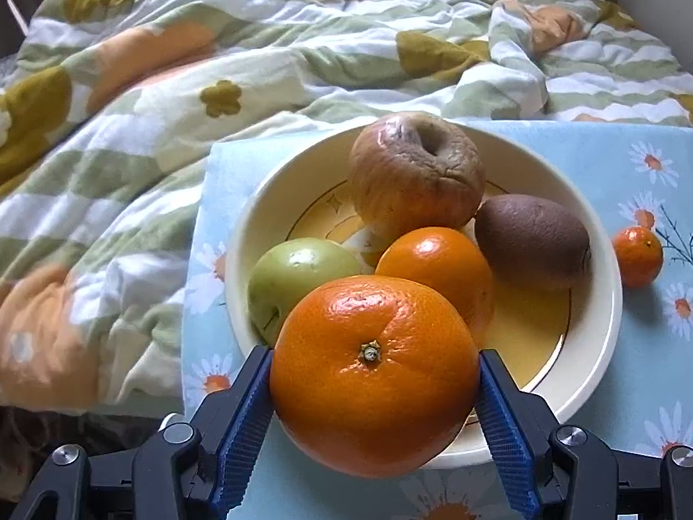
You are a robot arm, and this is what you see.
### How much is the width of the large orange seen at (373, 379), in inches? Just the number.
2.1

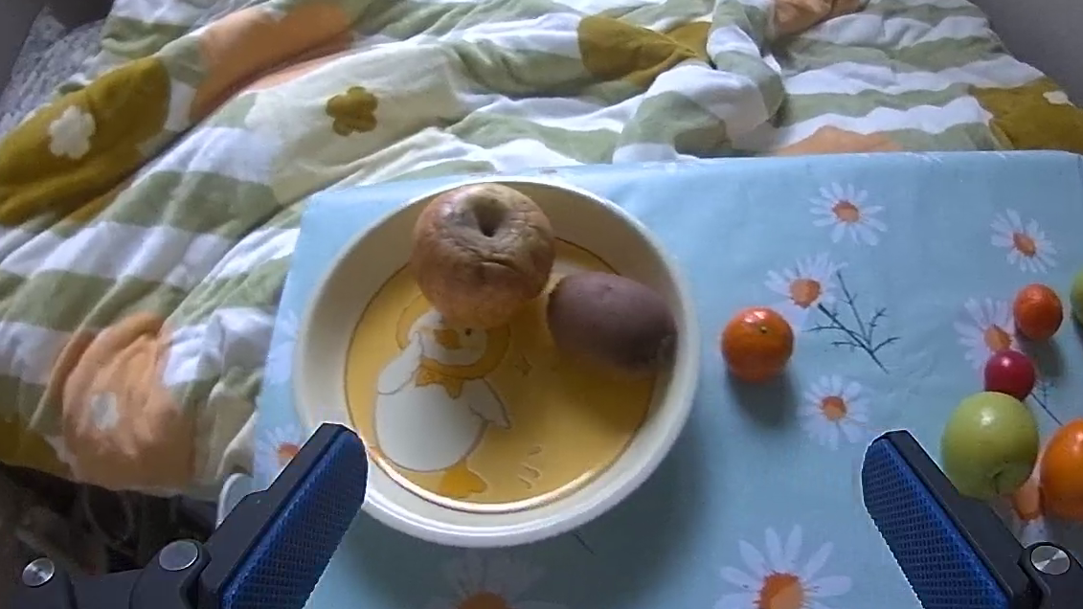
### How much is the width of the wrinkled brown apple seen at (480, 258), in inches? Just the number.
2.7

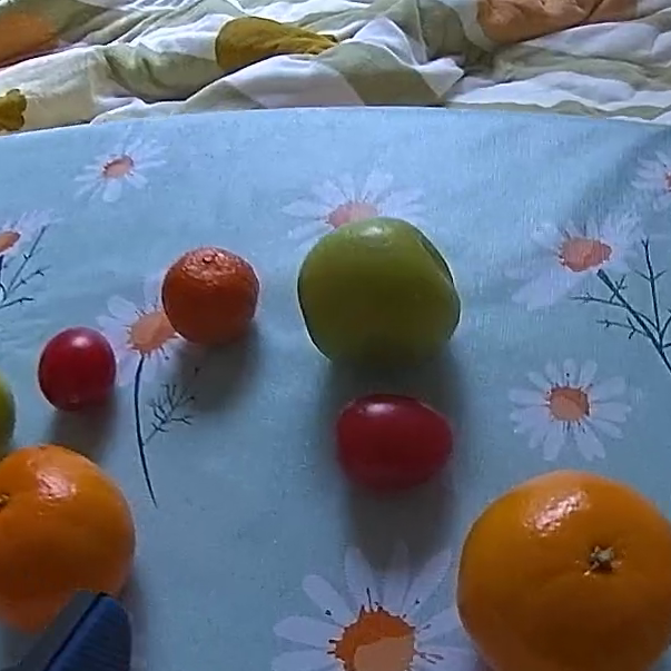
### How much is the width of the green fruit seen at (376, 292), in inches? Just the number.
1.9

